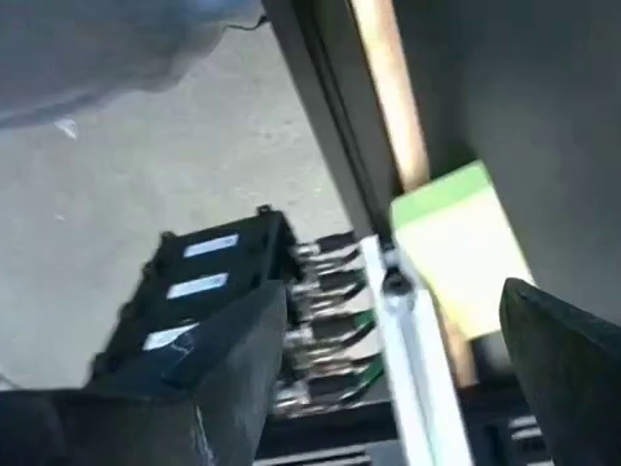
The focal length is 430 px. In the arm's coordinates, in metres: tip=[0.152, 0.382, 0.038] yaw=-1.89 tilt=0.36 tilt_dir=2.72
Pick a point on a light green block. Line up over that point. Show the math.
Light green block: at (458, 259)
Where the gripper would land: (404, 253)
Offset right in the image: about 0.016 m
Offset up in the image: about -0.003 m
Image right, in the arm's axes = (cos(yaw), sin(yaw)) = (cos(-1.89), sin(-1.89)) = (-0.314, -0.949)
Image up, in the arm's axes = (-sin(yaw), cos(yaw)) = (0.949, -0.314)
Move = offset right * image right + offset up * image up = 0.016 * (-0.314, -0.949) + (-0.003) * (0.949, -0.314) = (-0.008, -0.014) m
New position = tip + move = (0.152, 0.382) + (-0.008, -0.014) = (0.144, 0.368) m
Distance to move = sqrt((-0.008)^2 + (-0.014)^2) = 0.016 m
Lined up before moving (within 0.02 m)? 0.016 < 0.02, so yes
